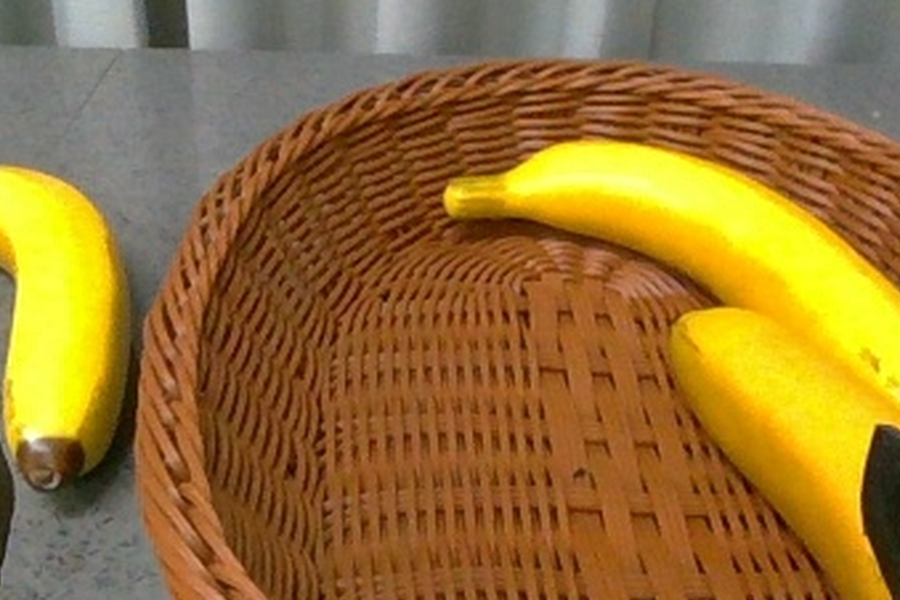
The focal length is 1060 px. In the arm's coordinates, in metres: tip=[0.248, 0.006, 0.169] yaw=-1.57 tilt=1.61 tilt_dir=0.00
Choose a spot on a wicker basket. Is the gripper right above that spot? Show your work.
Wicker basket: at (457, 540)
Going straight down, the gripper lands: below the image
Gap right in the image ≈ 0.025 m
Gap up in the image ≈ 0.133 m
Image right, in the arm's axes = (cos(yaw), sin(yaw)) = (cos(-1.57), sin(-1.57)) = (0.001, -1.000)
Image up, in the arm's axes = (-sin(yaw), cos(yaw)) = (1.000, 0.001)
Move = gap right × image right + gap up × image up = 0.025 × (0.001, -1.000) + 0.133 × (1.000, 0.001) = (0.133, -0.025) m
Goal = tip + move = (0.248, 0.006) + (0.133, -0.025) = (0.381, -0.019) m
Length of the move = √(0.133² + (-0.025)²) = 0.135 m
Lined up (within 0.02 m)? 0.135 ≥ 0.02, so no
